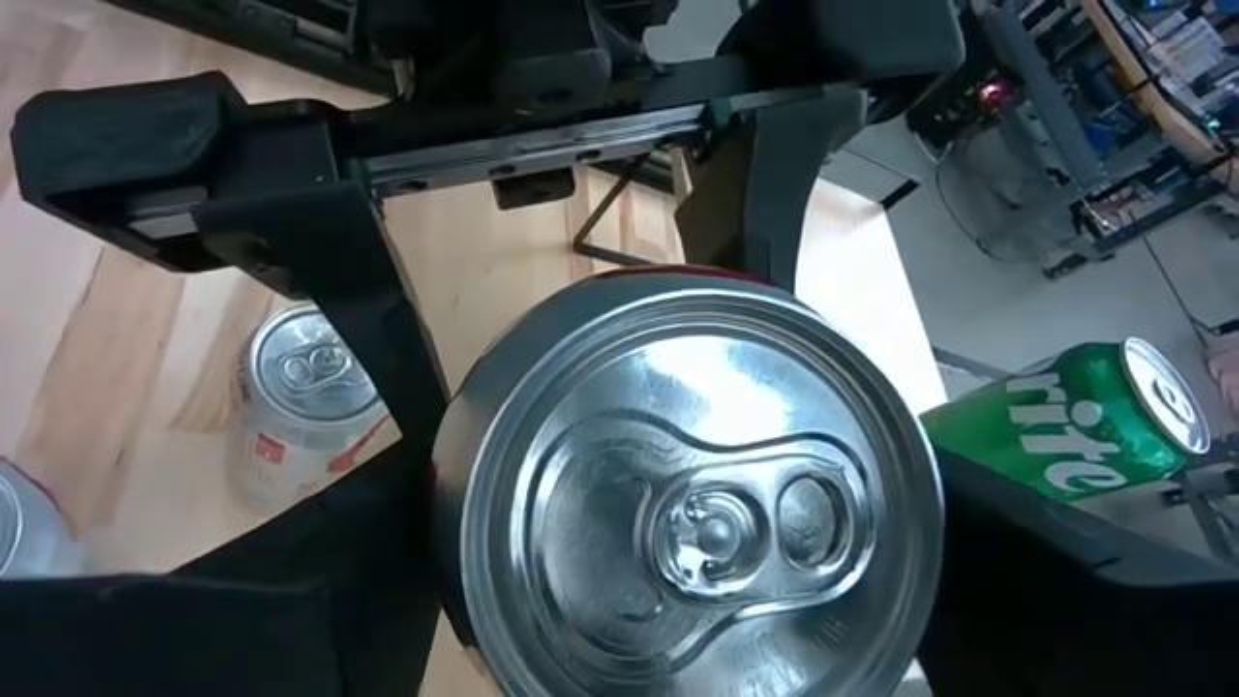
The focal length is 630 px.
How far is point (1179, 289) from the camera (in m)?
3.782
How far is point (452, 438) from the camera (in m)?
0.075
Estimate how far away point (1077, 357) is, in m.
0.282
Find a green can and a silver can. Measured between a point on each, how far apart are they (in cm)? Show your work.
Green can: at (1087, 426), depth ≈ 26.7 cm
Silver can: at (690, 492), depth ≈ 6.6 cm
Difference in the image plane ≈ 19.6 cm
Depth difference = 26.7 - 6.6 = 20.1 cm
Straight-line distance = √(difference in the image plane² + depth difference²) = √(19.6² + 20.1²) = 28.1 cm
